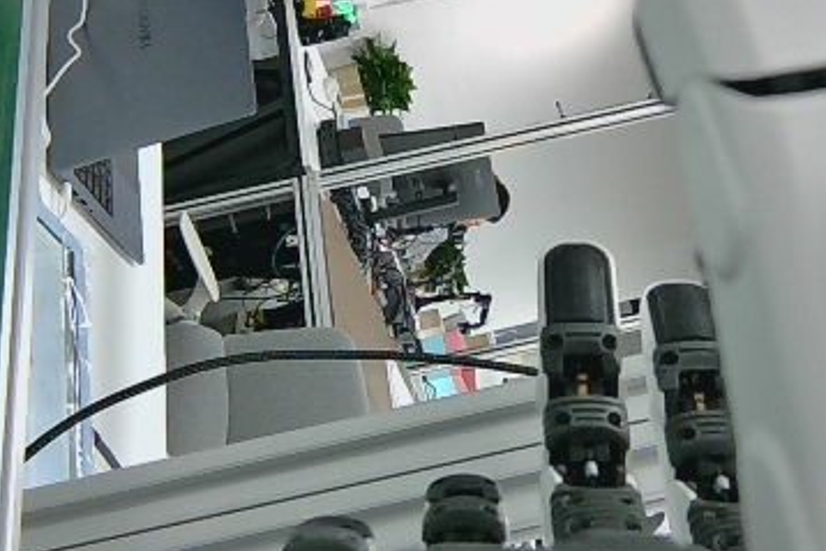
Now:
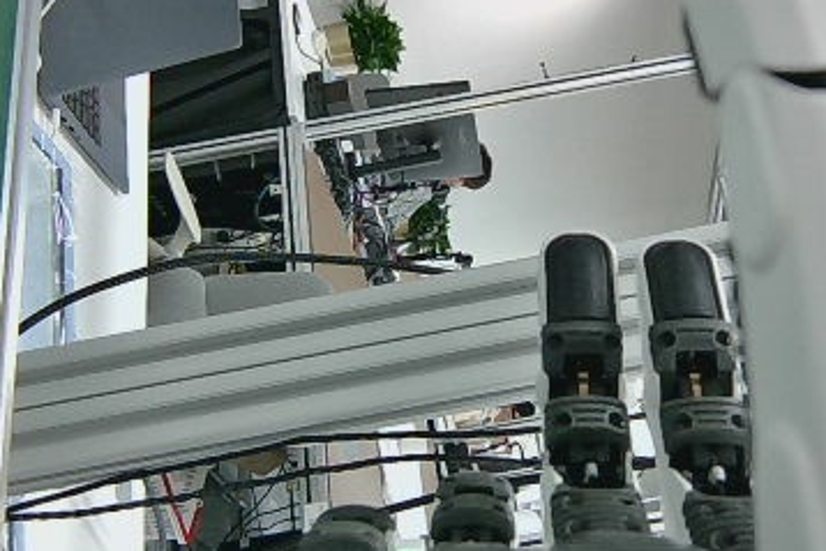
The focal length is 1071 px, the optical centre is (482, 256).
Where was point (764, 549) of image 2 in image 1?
on the gripper
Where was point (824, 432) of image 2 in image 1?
on the gripper
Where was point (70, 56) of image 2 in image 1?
[80, 129]
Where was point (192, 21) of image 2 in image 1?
[204, 88]
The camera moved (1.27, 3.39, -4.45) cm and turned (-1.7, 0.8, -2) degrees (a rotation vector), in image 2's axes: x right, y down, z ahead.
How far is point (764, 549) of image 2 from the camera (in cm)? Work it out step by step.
In image 1: it moves with the camera, so can't triangulate
Depth by eye: about 7.5 cm
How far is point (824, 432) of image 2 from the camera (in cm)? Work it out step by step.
In image 1: it moves with the camera, so can't triangulate
Depth by eye: about 7.0 cm
